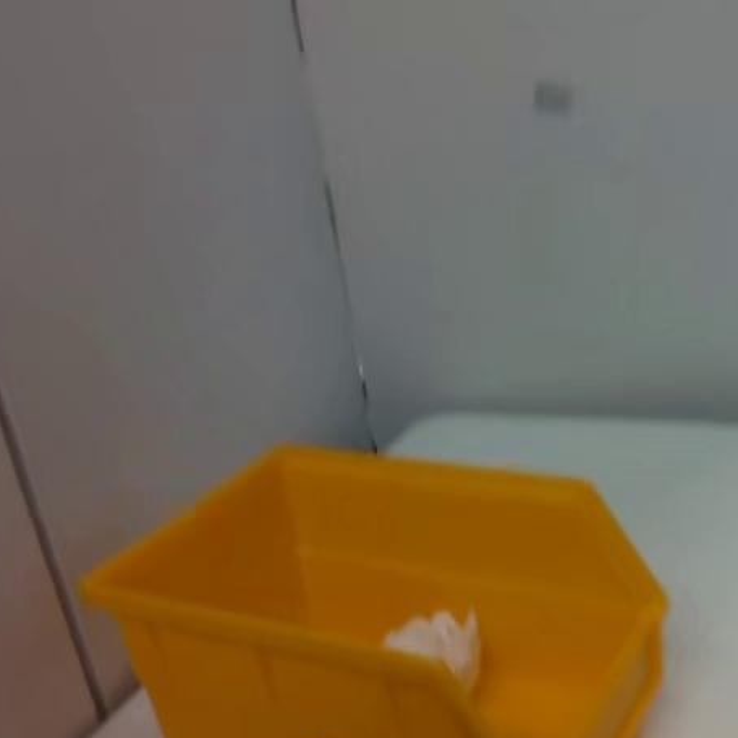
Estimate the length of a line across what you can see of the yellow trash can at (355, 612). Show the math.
Actual span ≈ 23.9 cm
Opposite edges: (110, 612), (664, 612)
Span in the image = 664 − 110 = 554 px
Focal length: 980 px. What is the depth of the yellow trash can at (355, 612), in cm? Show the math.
Depth = focal length × actual span / span in the image = 980 × 23.9 / 554 = 42.3 cm
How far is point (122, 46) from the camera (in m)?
0.544
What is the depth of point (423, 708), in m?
0.358
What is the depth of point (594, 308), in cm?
77.3
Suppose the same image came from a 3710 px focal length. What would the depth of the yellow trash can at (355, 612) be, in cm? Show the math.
Depth = focal length × actual span / span in the image = 3710 × 23.9 / 554 = 160.1 cm
